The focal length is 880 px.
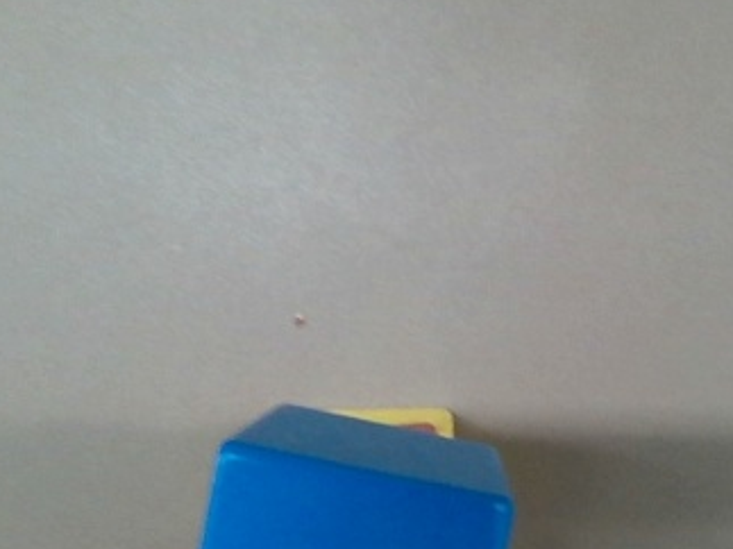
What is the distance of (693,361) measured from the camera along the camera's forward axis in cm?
27.8

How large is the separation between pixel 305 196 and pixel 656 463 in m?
0.144

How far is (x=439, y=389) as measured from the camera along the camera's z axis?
28.5cm

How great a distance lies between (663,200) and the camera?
0.918 ft

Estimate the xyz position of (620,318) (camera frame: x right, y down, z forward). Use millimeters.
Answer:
(82, 14, 280)

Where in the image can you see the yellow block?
[414,423]

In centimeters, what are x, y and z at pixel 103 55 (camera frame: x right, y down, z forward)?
(-8.6, -7.2, 29.7)

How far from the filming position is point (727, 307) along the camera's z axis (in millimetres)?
277

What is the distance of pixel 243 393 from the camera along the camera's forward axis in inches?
11.45

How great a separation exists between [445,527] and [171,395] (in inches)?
6.50

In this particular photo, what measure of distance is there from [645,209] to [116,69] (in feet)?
0.586

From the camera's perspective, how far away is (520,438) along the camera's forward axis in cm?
28.3

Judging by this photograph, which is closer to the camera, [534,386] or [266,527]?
[266,527]

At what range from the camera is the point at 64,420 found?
0.296 metres

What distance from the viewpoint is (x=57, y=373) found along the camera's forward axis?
29.6 cm

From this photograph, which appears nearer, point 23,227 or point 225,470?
point 225,470

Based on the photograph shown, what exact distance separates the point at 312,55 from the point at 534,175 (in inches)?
3.23
